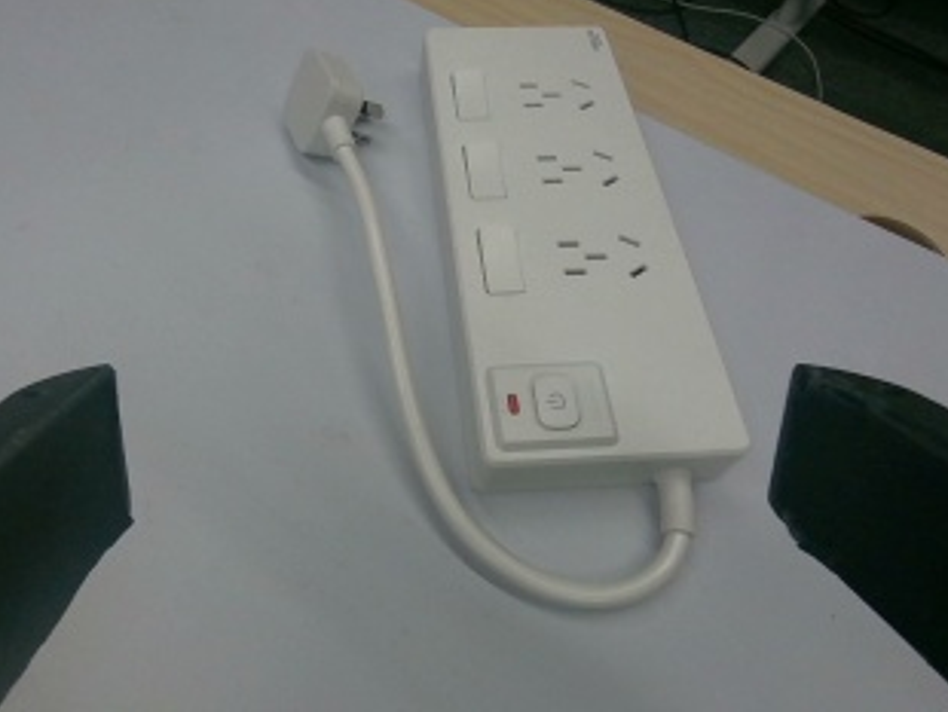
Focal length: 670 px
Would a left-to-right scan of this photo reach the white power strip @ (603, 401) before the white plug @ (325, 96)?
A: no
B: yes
A: no

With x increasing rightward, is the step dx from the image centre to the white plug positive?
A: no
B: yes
A: no

